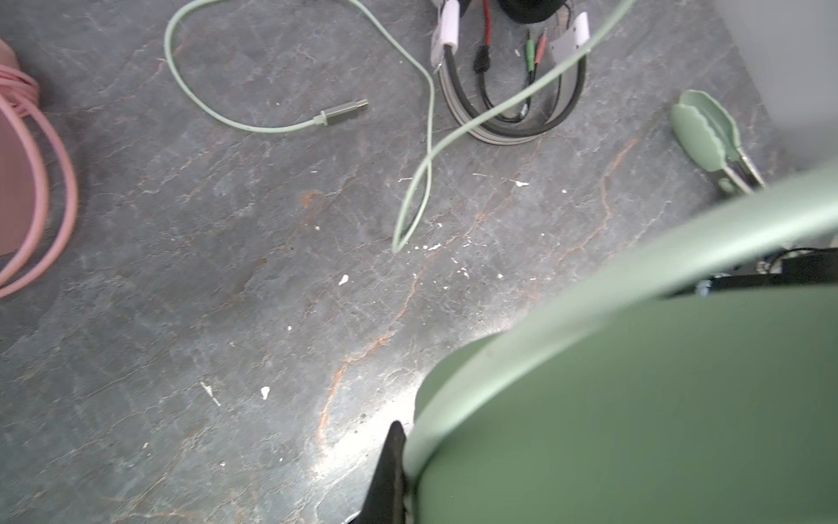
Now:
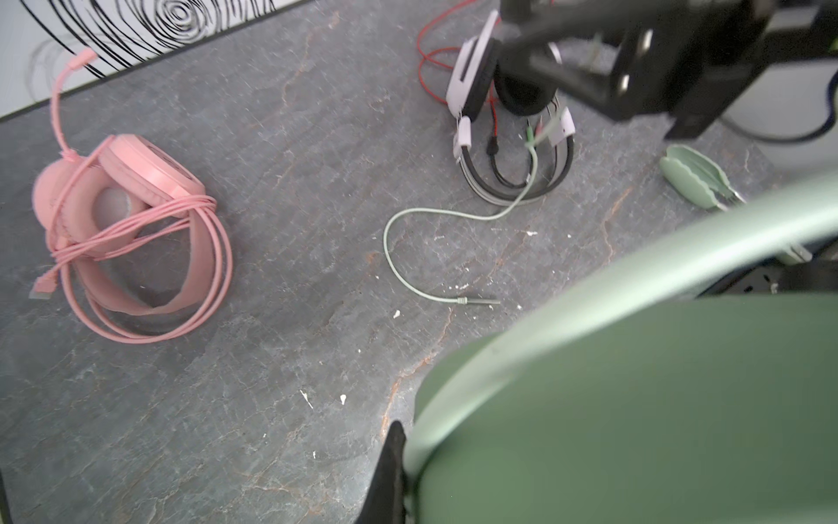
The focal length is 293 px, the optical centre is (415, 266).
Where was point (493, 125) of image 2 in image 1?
[485, 29]
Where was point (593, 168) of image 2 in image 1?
[599, 108]
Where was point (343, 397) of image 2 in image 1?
[266, 390]
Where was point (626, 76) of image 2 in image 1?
moved
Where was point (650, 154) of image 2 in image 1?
[660, 100]
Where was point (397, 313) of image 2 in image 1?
[344, 279]
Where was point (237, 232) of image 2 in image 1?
[88, 143]
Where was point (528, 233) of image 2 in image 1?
[517, 184]
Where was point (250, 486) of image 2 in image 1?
[124, 514]
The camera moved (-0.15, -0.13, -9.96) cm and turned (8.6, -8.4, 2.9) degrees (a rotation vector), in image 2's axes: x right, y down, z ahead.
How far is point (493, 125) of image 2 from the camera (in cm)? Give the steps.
Same point in image 1: (485, 29)
Lens distortion: small, but non-square pixels can throw off triangulation
Estimated depth ≈ 46.5 cm
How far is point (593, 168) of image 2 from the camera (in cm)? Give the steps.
Same point in image 1: (599, 108)
Lens distortion: small, but non-square pixels can throw off triangulation
Estimated depth ≈ 45.4 cm
